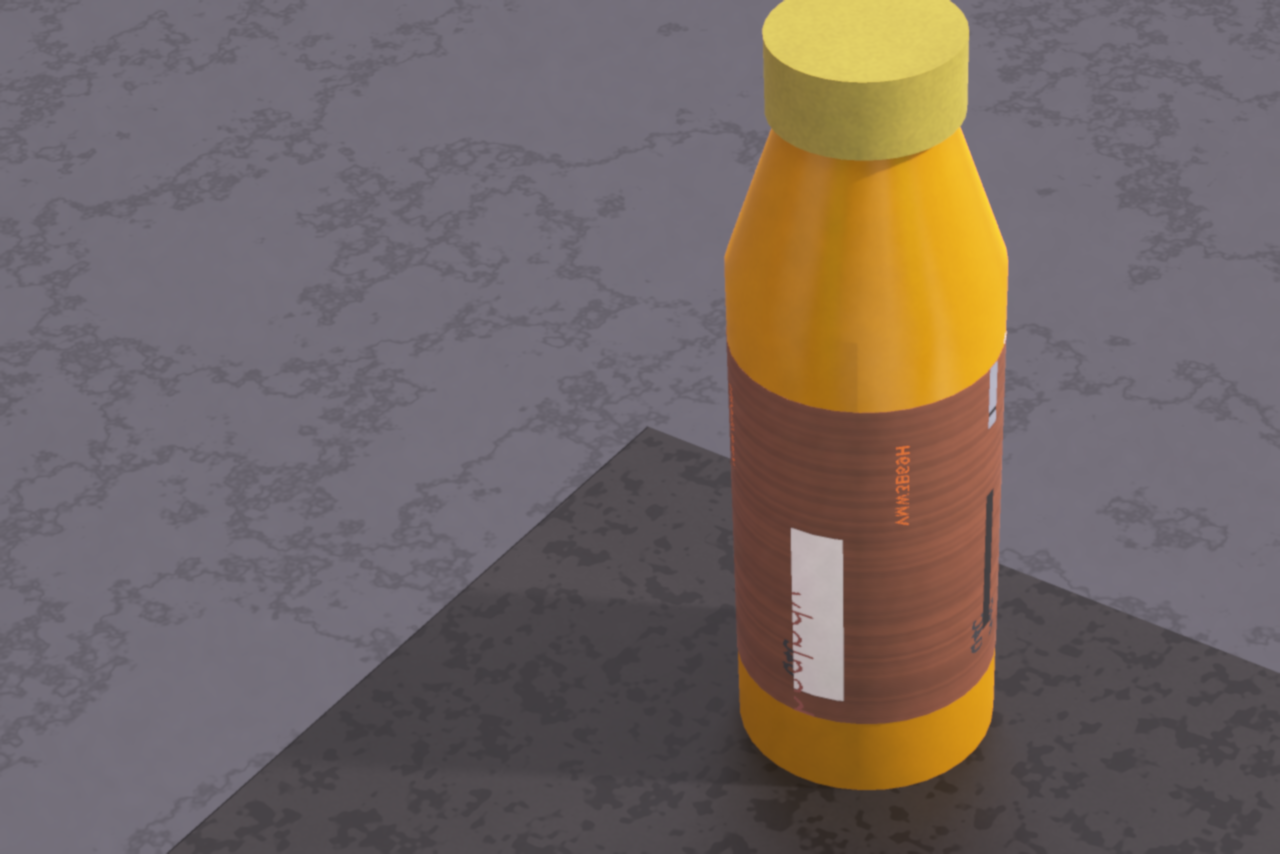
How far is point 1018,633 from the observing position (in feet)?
1.713

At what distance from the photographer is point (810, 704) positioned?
1.588 ft

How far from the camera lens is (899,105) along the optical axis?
1.382 ft

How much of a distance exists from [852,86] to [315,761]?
0.160 meters

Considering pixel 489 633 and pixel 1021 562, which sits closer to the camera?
pixel 489 633

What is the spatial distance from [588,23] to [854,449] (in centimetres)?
205.4

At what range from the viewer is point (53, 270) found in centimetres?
221.1

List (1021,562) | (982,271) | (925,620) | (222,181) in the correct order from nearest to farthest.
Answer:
1. (982,271)
2. (925,620)
3. (1021,562)
4. (222,181)

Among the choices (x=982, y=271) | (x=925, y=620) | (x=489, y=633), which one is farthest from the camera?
(x=489, y=633)

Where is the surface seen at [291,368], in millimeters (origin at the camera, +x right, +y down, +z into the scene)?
(-247, -41, 2096)

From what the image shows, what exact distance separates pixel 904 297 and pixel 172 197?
6.232 feet

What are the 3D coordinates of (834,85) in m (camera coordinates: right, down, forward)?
(0.028, -0.049, 0.420)

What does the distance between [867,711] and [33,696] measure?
4.643 feet

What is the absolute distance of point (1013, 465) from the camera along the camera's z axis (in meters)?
1.969

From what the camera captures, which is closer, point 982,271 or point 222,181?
point 982,271

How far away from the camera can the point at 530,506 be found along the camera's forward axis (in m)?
1.958

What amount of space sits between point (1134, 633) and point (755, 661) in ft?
0.245

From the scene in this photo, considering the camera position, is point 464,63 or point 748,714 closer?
point 748,714

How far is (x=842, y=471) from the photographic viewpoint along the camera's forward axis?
45.2cm

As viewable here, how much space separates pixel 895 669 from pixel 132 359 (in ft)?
5.542

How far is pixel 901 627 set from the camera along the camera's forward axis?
0.471 m

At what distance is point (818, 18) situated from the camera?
434 millimetres

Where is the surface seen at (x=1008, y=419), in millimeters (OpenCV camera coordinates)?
(251, -5, 2010)
